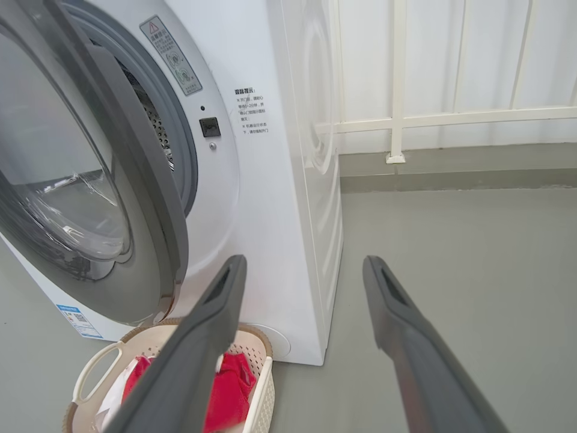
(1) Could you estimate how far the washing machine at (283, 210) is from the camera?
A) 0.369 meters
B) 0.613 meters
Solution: A) 0.369 meters
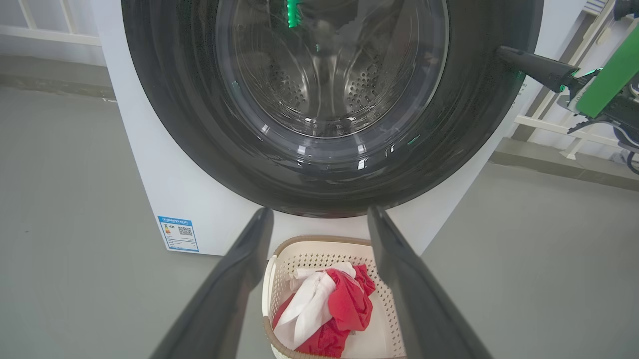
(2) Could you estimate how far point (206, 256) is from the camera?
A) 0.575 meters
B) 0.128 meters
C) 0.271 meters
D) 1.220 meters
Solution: A) 0.575 meters
